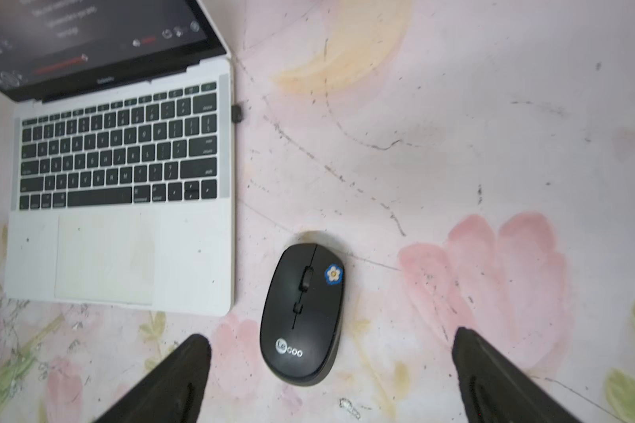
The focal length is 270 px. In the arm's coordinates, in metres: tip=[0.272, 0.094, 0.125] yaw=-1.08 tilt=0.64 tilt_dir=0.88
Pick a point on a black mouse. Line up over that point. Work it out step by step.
Black mouse: pixel (302, 313)
Spot straight below the gripper: (370, 283)
Gap right in the image ≈ -0.045 m
Gap up in the image ≈ -0.018 m
Image right, in the arm's axes = (cos(yaw), sin(yaw)) = (cos(-1.08), sin(-1.08)) = (0.471, -0.882)
Image up, in the arm's axes = (-sin(yaw), cos(yaw)) = (0.882, 0.471)
Move = gap right × image right + gap up × image up = -0.045 × (0.471, -0.882) + (-0.018) × (0.882, 0.471) = (-0.037, 0.031) m
New position = tip + move = (0.272, 0.094) + (-0.037, 0.031) = (0.235, 0.125) m
Length of the move = √((-0.037)² + 0.031²) = 0.048 m
Lined up before the move (within 0.02 m)? 0.048 ≥ 0.02, so no
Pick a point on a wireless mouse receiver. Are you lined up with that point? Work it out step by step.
Wireless mouse receiver: pixel (236, 112)
Spot straight below the gripper: (370, 283)
Gap right in the image ≈ -0.115 m
Gap up in the image ≈ 0.133 m
Image right, in the arm's axes = (cos(yaw), sin(yaw)) = (cos(-1.08), sin(-1.08)) = (0.471, -0.882)
Image up, in the arm's axes = (-sin(yaw), cos(yaw)) = (0.882, 0.471)
Move = gap right × image right + gap up × image up = -0.115 × (0.471, -0.882) + 0.133 × (0.882, 0.471) = (0.063, 0.164) m
New position = tip + move = (0.272, 0.094) + (0.063, 0.164) = (0.335, 0.258) m
Length of the move = √(0.063² + 0.164²) = 0.176 m
Lined up (within 0.02 m)? 0.176 ≥ 0.02, so no
